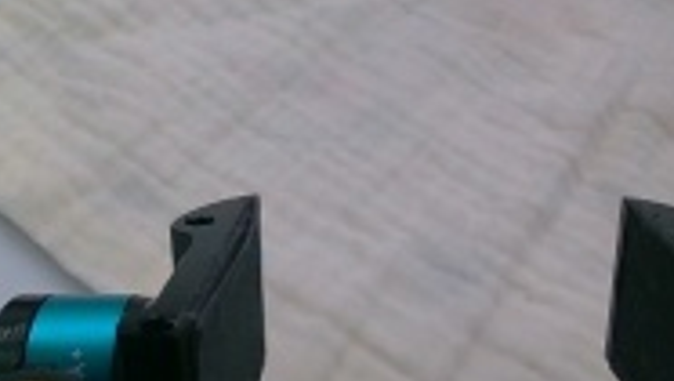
what depth is the spot at pixel [288, 208] at
18.8 cm

Which has more distance from the camera: the spot at pixel [400, 371] or the spot at pixel [451, 165]?
the spot at pixel [451, 165]

From this vantage point, how far off is the spot at pixel [125, 324]?
7.7 cm

Please determine how far apart the spot at pixel [288, 208] and the spot at pixel [125, 324] are.
11.2 cm

Is the spot at pixel [117, 324] at less than 15 cm from the camera? Write 1 for yes and 0 for no.
1

What's the camera's distance to the spot at pixel [34, 107]?
20.0 cm

What's the range from the camera to the spot at pixel [451, 273]?
18.2 cm

